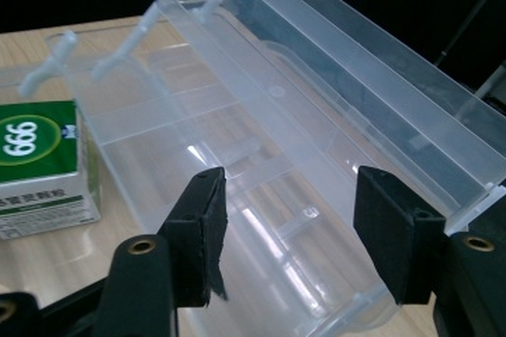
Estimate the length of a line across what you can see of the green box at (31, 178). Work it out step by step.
Physical span ~ 11.1 cm
Opposite edges: (25, 104), (37, 232)
Span in the image = sqrt((37 - 25)**2 + (232 - 104)**2) = 129 px
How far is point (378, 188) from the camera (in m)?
0.09
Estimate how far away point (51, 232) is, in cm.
28.0
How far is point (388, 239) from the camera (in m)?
0.08
